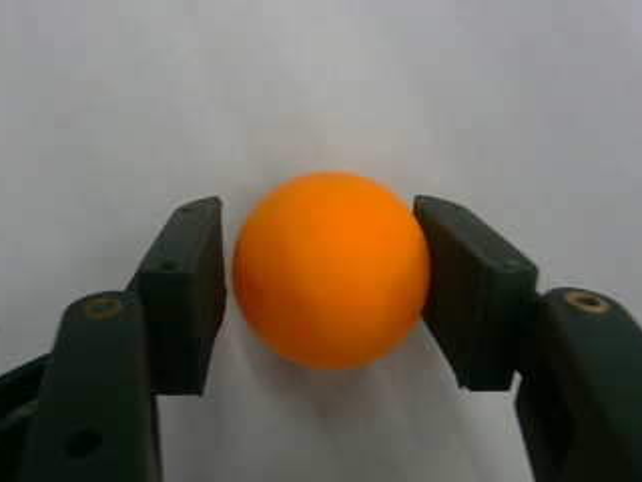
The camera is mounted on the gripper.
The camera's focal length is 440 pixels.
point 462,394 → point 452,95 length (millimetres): 77
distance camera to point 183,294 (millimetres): 70
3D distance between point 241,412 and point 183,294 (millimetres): 51
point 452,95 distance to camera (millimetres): 117
